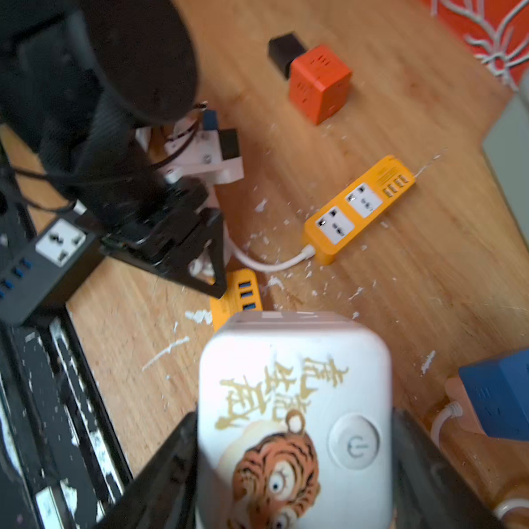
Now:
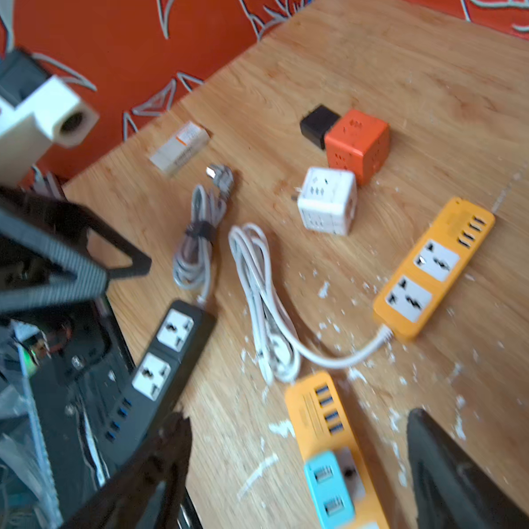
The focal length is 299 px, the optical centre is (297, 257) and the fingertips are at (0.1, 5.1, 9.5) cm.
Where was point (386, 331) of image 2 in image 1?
[309, 250]
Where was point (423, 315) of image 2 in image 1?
[343, 240]
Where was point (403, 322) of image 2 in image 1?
[326, 243]
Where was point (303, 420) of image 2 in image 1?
[222, 307]
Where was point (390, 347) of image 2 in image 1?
[309, 264]
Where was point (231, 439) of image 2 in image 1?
[143, 318]
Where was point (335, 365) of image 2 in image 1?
[260, 268]
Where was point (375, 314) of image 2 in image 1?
[303, 233]
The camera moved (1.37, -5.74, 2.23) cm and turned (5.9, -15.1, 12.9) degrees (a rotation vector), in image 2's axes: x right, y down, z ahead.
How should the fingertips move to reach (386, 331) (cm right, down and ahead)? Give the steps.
Match in image 1: (309, 250)
Lens distortion: small, but non-square pixels can throw off triangulation
Estimated depth ≈ 30.5 cm
Right of the camera ≈ 9.1 cm
Down from the camera ≈ 7.1 cm
Offset = (right, down, depth) - fingertips = (9.1, 7.1, 30.5) - (0.1, 5.1, 9.5) = (9.0, 2.0, 21.0) cm
Would the fingertips close on that exact spot? no
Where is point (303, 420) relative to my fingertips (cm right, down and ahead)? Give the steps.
Match in image 1: (222, 307)
Lens distortion: small, but non-square pixels can throw off triangulation
Estimated depth ≈ 27.7 cm
Right of the camera ≈ 0.6 cm
Down from the camera ≈ 14.1 cm
Offset = (right, down, depth) - fingertips = (0.6, 14.1, 27.7) - (0.1, 5.1, 9.5) = (0.5, 9.0, 18.2) cm
Would the fingertips close on that exact spot? no
